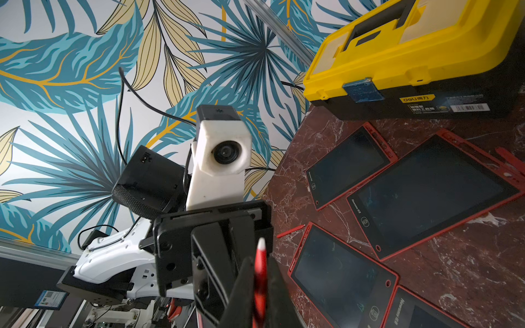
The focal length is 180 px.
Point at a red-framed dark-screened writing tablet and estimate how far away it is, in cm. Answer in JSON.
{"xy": [349, 285], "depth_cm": 36.2}
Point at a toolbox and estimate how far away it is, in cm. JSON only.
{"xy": [425, 58], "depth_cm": 26.0}
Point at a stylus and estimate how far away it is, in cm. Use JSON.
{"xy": [298, 228], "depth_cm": 52.9}
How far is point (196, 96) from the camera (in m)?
0.645
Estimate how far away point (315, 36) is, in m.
0.666
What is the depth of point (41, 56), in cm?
47.8
